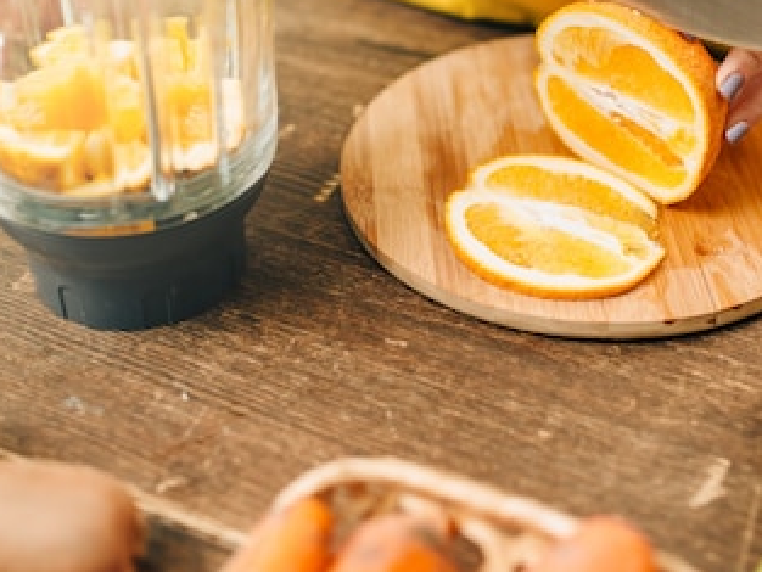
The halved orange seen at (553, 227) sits 78.7 cm from the camera.
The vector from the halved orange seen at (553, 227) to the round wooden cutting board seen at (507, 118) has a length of 9.7 cm.
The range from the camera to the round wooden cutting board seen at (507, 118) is 86.8 cm.
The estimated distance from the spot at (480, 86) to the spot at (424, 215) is 11.6 cm.
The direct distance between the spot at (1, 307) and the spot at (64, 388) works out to 5.8 cm.
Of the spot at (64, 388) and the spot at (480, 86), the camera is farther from the spot at (480, 86).
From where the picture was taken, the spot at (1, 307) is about 75.0 cm away.
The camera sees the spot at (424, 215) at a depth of 79.5 cm.
